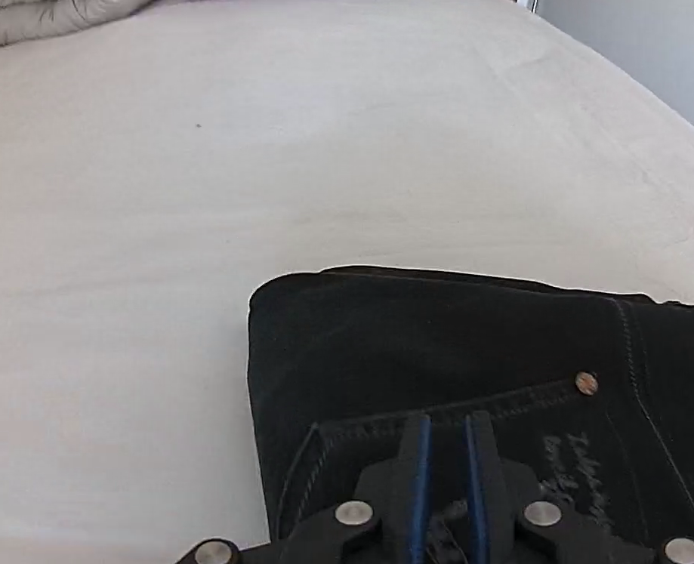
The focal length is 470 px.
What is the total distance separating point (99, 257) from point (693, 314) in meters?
0.34

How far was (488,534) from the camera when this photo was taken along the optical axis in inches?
2.75

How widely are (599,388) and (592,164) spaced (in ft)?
1.06

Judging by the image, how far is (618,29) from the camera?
1.84 metres

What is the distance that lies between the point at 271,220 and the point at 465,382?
0.18m

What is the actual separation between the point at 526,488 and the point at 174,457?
157 millimetres

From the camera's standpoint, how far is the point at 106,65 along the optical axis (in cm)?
52.8

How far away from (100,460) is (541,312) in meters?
0.20

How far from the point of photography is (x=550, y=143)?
42.8 cm

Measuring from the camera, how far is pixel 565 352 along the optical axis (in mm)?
174

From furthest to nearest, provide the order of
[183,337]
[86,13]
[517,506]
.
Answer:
[86,13] → [183,337] → [517,506]

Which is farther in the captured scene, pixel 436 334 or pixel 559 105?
pixel 559 105

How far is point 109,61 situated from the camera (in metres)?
0.54

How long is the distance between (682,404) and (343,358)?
0.14 metres

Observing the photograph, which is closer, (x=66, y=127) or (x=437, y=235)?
(x=437, y=235)

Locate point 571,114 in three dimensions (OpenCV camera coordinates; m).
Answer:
(0.258, -0.205, 0.494)

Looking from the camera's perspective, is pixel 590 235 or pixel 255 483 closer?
pixel 255 483

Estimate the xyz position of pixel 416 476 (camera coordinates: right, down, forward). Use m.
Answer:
(0.013, 0.039, 0.088)

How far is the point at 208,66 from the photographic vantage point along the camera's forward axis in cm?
51.7

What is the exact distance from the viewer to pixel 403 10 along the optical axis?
0.81 m

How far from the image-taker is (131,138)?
1.251 ft

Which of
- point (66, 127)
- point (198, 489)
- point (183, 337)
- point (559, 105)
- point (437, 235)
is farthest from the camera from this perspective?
point (559, 105)

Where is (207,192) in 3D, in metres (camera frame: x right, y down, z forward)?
(-0.102, -0.063, 0.325)
